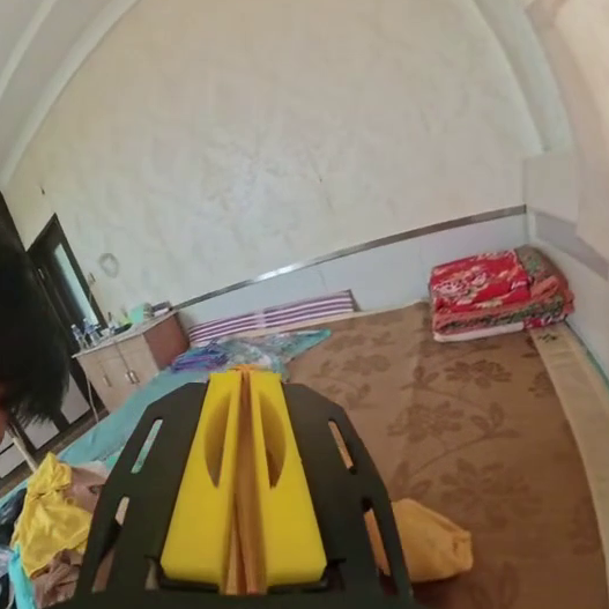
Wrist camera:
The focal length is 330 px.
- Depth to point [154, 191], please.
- About 2223 millimetres from the camera.
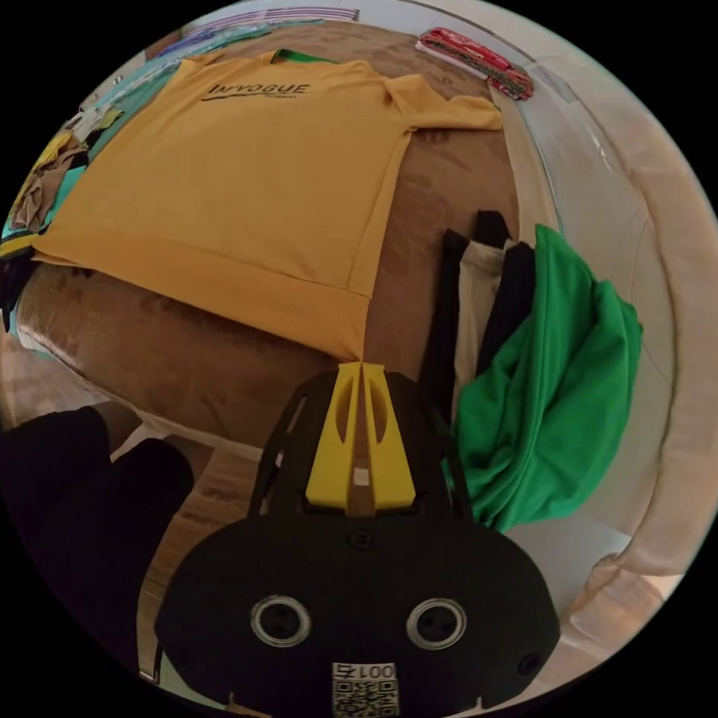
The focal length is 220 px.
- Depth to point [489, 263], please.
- About 241 millimetres from the camera.
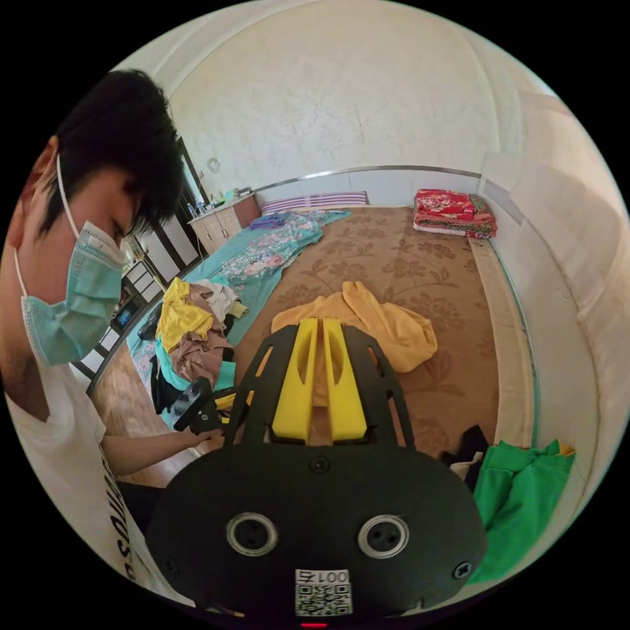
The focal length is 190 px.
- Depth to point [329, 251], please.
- About 1099 millimetres from the camera.
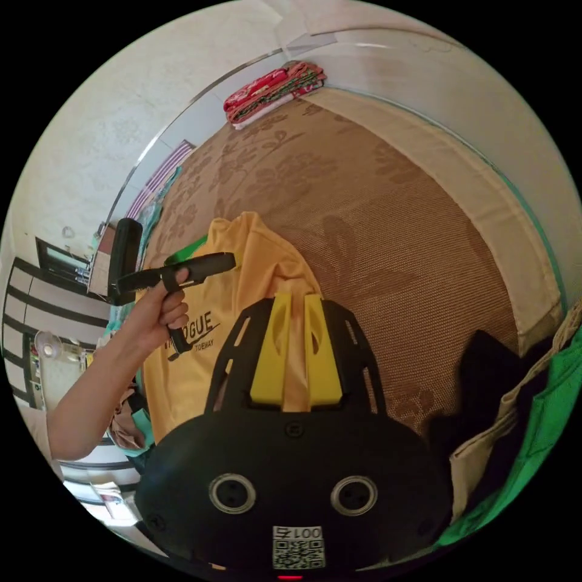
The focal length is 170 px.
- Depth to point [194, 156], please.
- About 904 millimetres from the camera.
